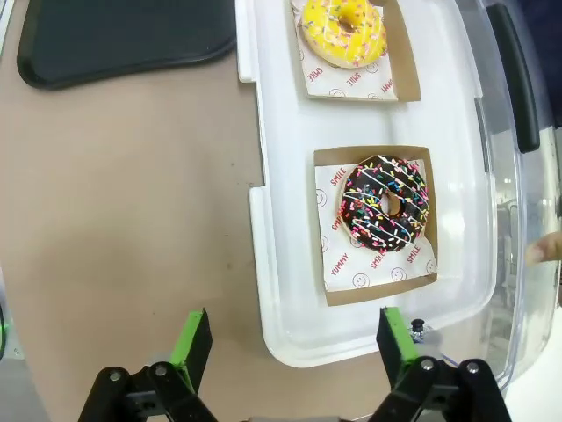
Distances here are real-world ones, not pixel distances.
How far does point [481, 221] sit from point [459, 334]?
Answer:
14 centimeters
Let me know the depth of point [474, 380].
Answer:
7 centimeters
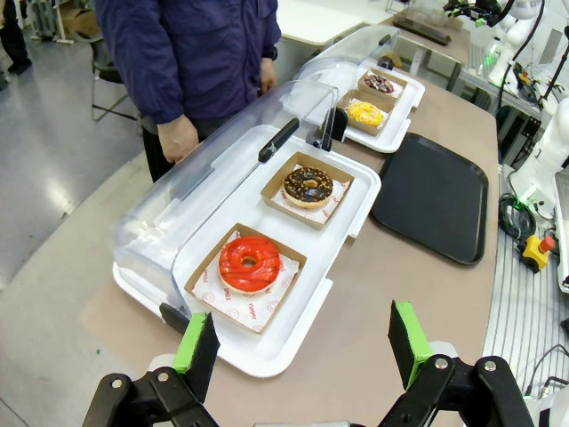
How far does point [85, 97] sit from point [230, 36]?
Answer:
230 centimeters
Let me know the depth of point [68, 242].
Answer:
134 centimeters
